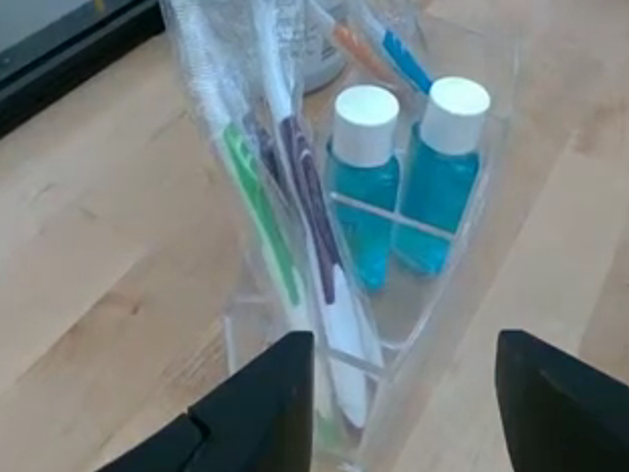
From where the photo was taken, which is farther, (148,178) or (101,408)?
(148,178)

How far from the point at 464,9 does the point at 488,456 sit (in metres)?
0.322

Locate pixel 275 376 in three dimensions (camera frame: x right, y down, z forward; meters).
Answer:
(-0.005, 0.019, 0.087)

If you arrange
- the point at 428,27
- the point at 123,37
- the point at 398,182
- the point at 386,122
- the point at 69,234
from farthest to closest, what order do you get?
1. the point at 428,27
2. the point at 123,37
3. the point at 69,234
4. the point at 398,182
5. the point at 386,122

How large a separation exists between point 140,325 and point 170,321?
0.040 feet

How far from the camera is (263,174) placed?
0.651 feet

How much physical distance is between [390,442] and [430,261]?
0.266 feet

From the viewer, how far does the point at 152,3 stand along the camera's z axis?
1.313 feet

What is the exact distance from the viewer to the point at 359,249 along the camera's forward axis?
0.868 ft

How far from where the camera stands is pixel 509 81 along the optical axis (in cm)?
40.0

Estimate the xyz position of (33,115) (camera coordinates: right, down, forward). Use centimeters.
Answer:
(-15.0, -6.4, 35.4)

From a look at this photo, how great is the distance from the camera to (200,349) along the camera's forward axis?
269 mm

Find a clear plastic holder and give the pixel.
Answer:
[367, 253]

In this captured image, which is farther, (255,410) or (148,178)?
(148,178)

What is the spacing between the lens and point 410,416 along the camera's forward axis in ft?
0.837

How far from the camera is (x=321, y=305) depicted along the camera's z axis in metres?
0.213

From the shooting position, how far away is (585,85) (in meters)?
0.403

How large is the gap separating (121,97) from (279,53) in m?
0.205
